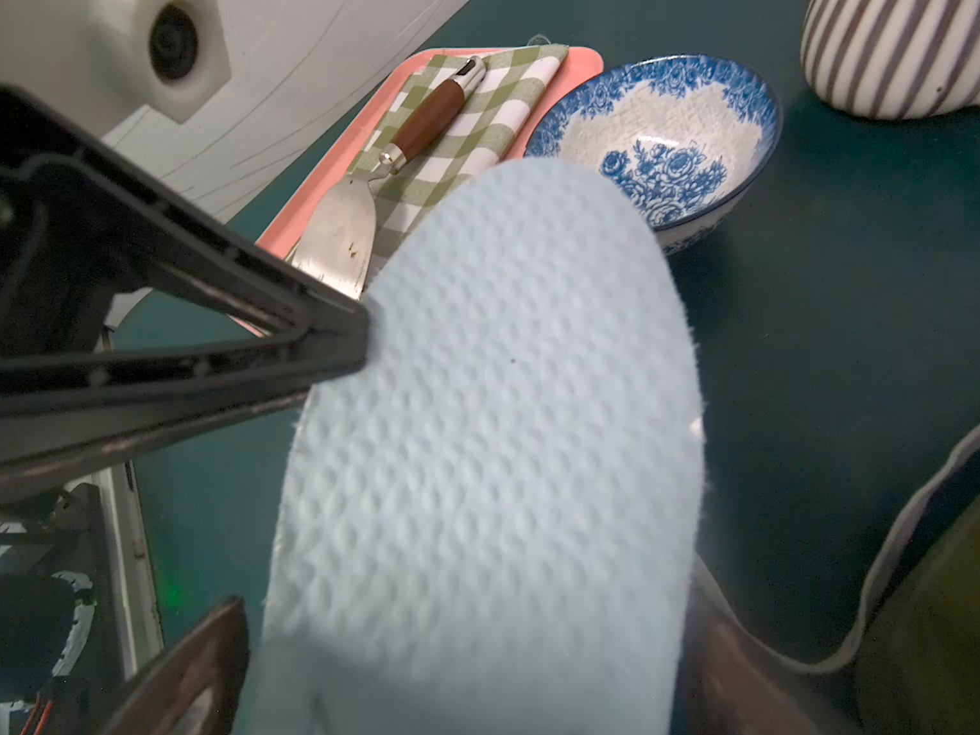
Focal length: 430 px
the spatula @ 339,244 separation from fingertips	29.8 centimetres
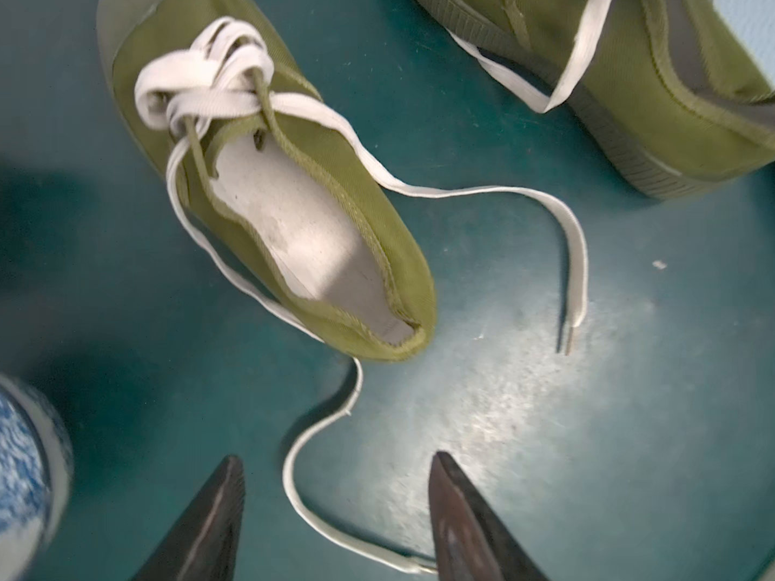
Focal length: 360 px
the olive green canvas shoe @ 616,28 separation from fingertips	21.7 centimetres
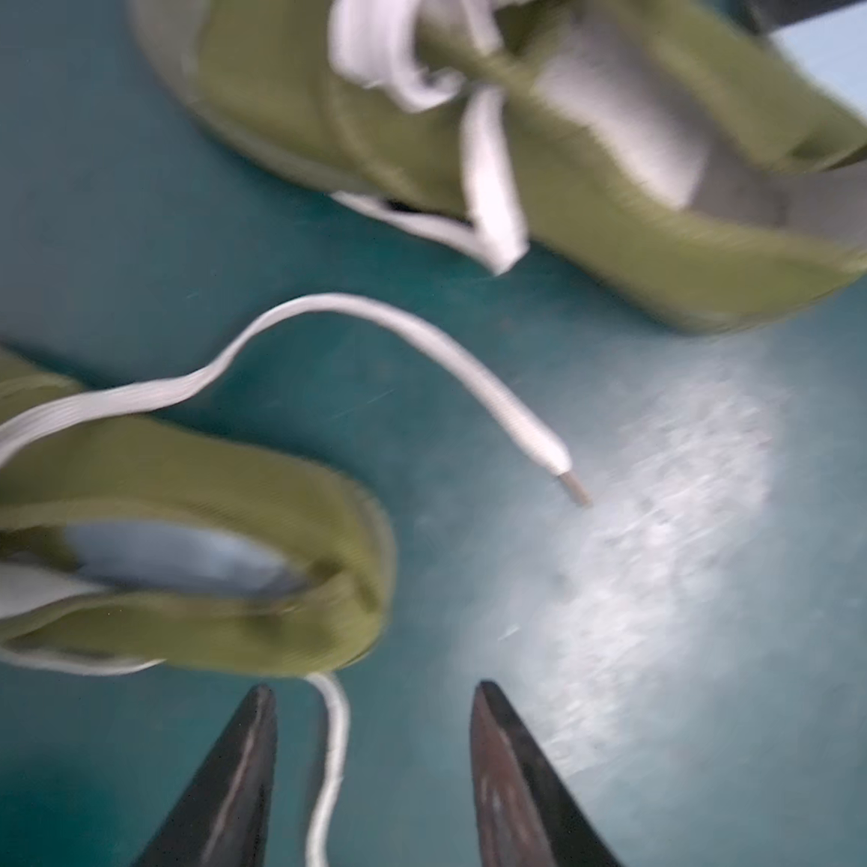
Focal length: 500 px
the shoe @ 326,95 separation from fingertips	16.1 centimetres
